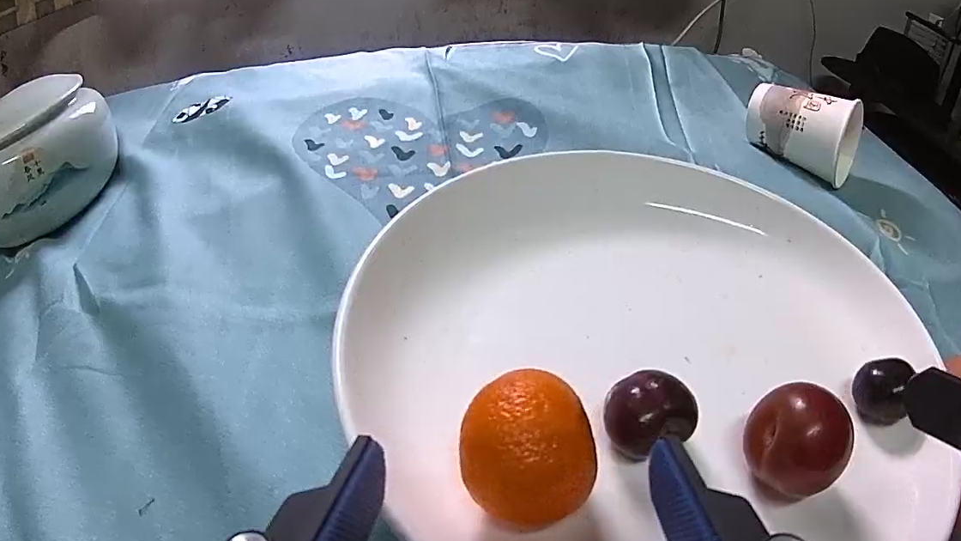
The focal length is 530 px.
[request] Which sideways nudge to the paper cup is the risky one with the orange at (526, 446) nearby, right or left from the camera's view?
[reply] Left
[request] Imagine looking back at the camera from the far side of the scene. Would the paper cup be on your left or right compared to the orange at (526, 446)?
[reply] Left
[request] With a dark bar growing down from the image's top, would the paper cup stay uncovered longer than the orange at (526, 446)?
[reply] No
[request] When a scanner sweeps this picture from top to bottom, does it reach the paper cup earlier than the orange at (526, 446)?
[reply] Yes
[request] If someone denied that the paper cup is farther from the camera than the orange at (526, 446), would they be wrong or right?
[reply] Wrong
